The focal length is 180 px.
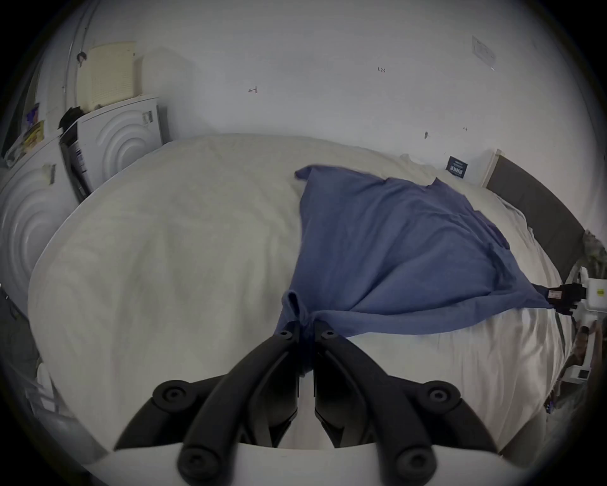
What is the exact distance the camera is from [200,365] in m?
0.123

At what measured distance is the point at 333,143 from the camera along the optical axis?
2.425 ft

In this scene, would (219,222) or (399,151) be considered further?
(399,151)

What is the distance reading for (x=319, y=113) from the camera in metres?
0.774

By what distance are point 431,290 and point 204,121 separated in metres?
1.259

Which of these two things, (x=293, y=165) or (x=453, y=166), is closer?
(x=293, y=165)

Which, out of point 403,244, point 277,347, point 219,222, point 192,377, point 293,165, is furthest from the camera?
point 293,165

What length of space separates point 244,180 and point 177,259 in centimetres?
22.4

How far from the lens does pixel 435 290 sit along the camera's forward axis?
15.3 centimetres

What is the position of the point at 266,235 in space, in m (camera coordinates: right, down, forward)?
(-0.053, -0.011, 0.247)

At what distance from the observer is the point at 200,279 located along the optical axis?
0.186m

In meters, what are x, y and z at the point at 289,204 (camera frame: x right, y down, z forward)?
(-0.024, -0.068, 0.306)

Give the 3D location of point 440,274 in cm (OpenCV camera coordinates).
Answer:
(15.2, 3.4, 16.2)

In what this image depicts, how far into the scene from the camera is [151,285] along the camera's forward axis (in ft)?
0.550

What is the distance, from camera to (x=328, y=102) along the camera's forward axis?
730mm

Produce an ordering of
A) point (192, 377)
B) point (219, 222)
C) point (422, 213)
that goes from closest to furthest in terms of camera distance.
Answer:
point (192, 377)
point (422, 213)
point (219, 222)

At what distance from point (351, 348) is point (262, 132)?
1063 millimetres

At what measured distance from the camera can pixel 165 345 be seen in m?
0.127

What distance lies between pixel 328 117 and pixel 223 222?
0.851 metres

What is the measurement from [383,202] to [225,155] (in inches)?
19.34

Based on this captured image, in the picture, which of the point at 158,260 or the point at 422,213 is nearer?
the point at 158,260

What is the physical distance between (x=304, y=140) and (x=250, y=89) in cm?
46.0

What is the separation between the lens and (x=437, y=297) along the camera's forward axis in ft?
0.490
